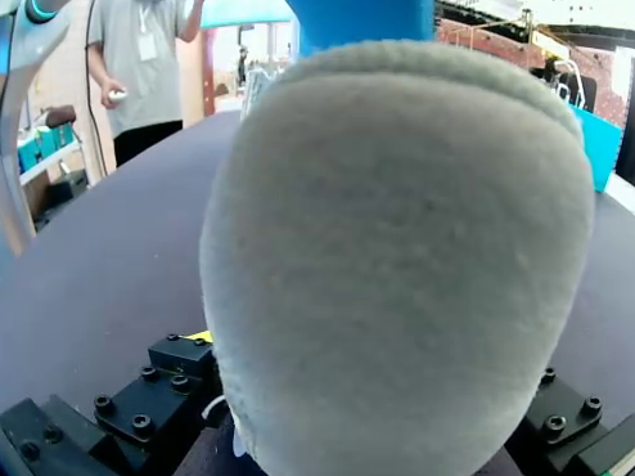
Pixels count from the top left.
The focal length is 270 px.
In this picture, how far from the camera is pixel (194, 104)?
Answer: Around 3.711 m
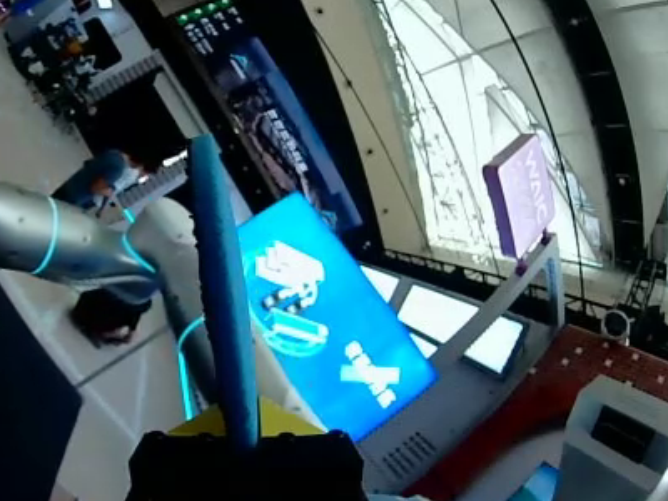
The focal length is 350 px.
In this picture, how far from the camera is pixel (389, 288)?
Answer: Around 4.218 m
